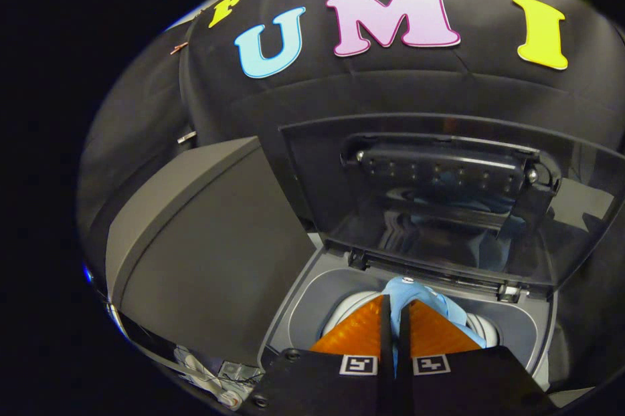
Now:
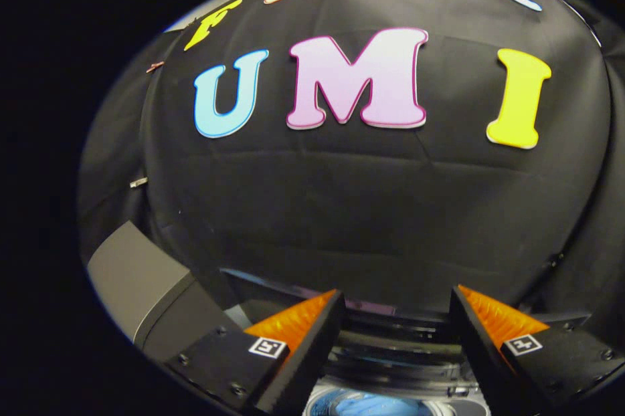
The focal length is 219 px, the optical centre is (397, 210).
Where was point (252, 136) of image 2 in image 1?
[302, 69]
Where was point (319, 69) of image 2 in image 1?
[357, 12]
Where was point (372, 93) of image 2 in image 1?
[409, 24]
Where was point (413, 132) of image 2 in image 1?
[451, 49]
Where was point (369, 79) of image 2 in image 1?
[404, 15]
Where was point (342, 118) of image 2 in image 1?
[386, 43]
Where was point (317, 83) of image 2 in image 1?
[358, 22]
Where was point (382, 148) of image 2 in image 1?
[425, 64]
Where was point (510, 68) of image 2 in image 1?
[526, 8]
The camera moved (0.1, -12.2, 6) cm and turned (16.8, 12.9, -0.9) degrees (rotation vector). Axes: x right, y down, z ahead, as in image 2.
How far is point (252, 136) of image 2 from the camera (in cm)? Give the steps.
In image 1: (302, 69)
Lens distortion: too large to triangulate
Depth ≈ 49.5 cm
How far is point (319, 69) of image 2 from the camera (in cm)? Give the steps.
In image 1: (357, 12)
Lens distortion: too large to triangulate
Depth ≈ 41.9 cm
